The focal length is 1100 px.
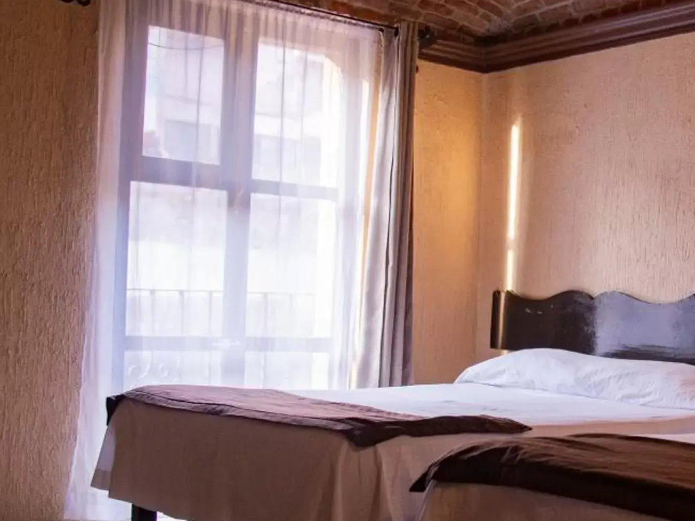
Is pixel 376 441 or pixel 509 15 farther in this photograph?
pixel 509 15

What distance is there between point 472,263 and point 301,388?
1313 millimetres

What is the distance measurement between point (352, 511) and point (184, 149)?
7.62 feet

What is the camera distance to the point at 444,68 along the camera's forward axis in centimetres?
585

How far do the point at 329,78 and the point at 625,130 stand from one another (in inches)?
56.8

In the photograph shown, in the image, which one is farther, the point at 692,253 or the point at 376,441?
the point at 692,253

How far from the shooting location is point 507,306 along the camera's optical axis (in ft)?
18.7

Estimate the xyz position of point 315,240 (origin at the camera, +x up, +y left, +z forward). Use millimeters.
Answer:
(93, 141, 5312)

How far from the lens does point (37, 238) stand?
15.4 feet

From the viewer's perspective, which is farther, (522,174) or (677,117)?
(522,174)

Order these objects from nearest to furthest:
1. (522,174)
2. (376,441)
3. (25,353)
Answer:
1. (376,441)
2. (25,353)
3. (522,174)

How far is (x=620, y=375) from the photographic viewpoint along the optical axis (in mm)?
4507

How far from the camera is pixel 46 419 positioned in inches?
185

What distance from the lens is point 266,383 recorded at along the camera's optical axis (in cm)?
515

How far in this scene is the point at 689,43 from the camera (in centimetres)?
480

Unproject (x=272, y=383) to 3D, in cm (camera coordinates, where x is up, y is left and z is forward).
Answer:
(-57, 34, 517)

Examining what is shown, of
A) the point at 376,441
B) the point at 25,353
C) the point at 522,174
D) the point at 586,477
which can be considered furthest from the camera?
the point at 522,174

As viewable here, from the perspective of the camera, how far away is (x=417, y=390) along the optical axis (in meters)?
4.70

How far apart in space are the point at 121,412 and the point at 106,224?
88 cm

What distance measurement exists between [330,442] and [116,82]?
88.8 inches

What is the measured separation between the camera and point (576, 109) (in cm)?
540

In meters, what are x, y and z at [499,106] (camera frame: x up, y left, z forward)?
(0.83, -0.82, 5.90)

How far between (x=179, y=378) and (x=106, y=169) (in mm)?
930
